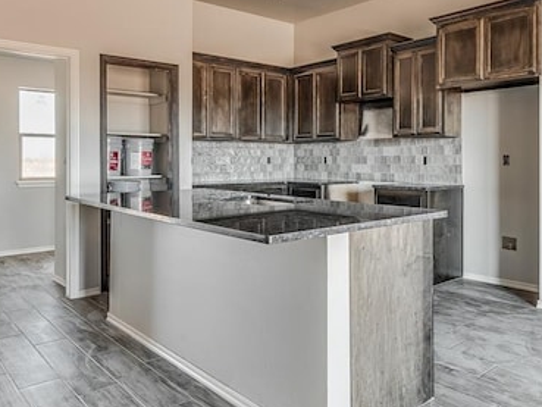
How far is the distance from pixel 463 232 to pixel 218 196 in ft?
8.97

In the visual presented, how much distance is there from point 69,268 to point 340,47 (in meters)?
3.54

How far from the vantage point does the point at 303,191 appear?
5983 millimetres

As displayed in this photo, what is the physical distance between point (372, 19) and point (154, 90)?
2.70 m

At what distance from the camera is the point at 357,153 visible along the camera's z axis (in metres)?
5.86

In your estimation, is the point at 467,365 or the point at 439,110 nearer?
the point at 467,365

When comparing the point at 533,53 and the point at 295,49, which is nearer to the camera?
the point at 533,53

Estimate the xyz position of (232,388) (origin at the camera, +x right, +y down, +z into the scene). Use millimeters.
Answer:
(-174, 895, 2527)

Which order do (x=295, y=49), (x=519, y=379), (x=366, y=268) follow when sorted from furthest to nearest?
1. (x=295, y=49)
2. (x=519, y=379)
3. (x=366, y=268)

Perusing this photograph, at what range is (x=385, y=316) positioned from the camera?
2.21 metres

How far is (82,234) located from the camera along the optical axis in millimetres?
4627

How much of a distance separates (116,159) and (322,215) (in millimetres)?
3006

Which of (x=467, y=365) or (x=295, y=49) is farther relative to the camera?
(x=295, y=49)

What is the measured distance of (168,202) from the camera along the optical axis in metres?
3.08

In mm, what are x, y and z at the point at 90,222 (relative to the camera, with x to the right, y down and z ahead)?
(-1613, 151, 4667)

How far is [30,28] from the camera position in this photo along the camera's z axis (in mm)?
4166

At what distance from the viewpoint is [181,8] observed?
4942 millimetres

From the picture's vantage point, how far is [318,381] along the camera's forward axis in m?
2.01

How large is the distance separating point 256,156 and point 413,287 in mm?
4342

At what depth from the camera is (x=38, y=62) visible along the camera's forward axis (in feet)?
21.0

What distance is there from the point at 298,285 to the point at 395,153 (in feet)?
12.1

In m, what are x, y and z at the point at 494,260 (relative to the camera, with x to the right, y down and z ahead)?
(2.22, 0.56, 4.71)

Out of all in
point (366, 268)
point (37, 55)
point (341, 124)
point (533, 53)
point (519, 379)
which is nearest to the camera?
point (366, 268)
